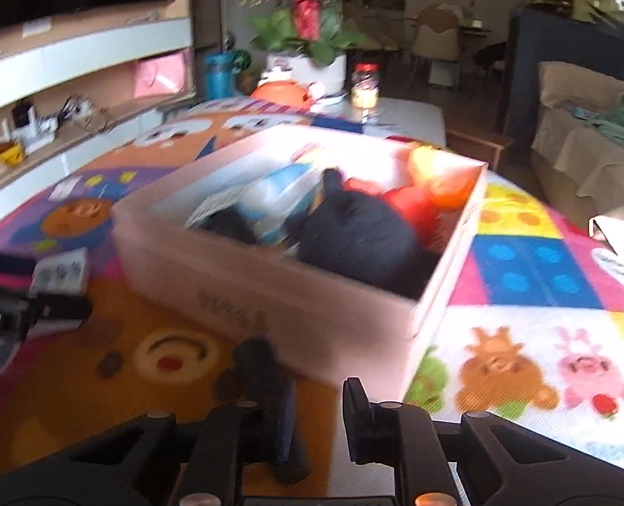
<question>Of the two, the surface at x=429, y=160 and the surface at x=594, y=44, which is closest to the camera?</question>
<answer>I'd say the surface at x=429, y=160.</answer>
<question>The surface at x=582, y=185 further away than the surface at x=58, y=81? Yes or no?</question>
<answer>No.</answer>
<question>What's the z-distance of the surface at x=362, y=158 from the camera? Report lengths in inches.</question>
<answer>That's 12.2 inches.</answer>
